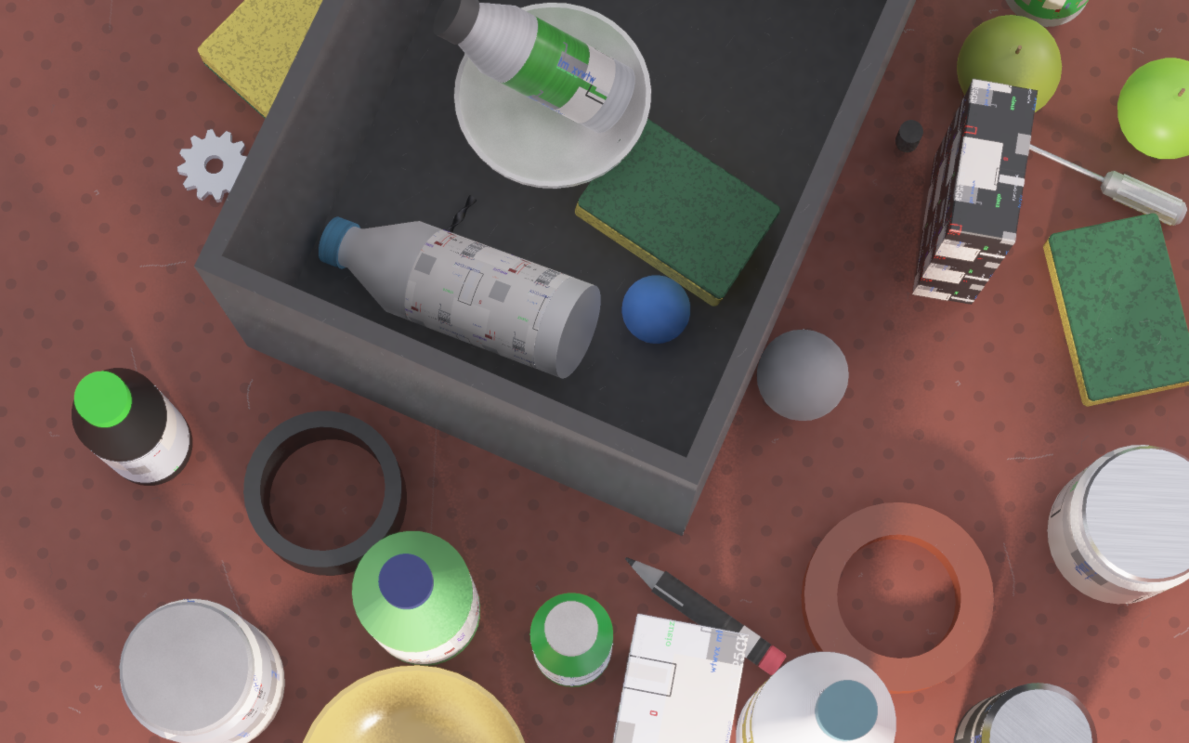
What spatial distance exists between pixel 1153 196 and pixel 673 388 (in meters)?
0.328

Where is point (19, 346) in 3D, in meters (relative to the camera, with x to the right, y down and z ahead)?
(-0.364, -0.016, 1.583)

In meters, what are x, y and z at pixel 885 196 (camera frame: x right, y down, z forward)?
(0.187, -0.112, 1.603)

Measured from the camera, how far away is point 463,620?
4.716ft

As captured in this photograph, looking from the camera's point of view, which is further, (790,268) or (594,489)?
(594,489)

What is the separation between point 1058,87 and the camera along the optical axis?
161.7 centimetres

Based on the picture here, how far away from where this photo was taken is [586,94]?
1509mm

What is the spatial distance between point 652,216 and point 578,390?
0.403 ft

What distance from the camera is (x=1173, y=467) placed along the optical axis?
146.9 centimetres

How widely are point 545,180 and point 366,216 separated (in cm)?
13.4

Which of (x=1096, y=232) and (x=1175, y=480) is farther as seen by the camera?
(x=1096, y=232)

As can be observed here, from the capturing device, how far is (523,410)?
1.354m

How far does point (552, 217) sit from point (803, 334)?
183 millimetres

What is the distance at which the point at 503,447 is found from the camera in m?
1.522

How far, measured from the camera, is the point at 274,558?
1558 millimetres

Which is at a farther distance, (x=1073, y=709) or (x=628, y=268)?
(x=628, y=268)

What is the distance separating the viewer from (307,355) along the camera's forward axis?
4.941 ft
